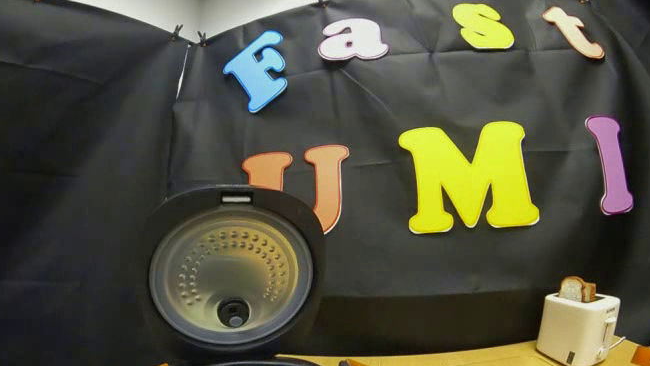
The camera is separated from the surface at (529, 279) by sixty-two centimetres.
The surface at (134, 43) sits ninety-four centimetres from the camera.
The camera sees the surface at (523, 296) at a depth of sixty-two centimetres.
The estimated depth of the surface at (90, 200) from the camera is seventy-three centimetres.
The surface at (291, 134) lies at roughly ninety-four centimetres from the camera.
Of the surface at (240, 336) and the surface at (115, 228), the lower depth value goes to the surface at (240, 336).
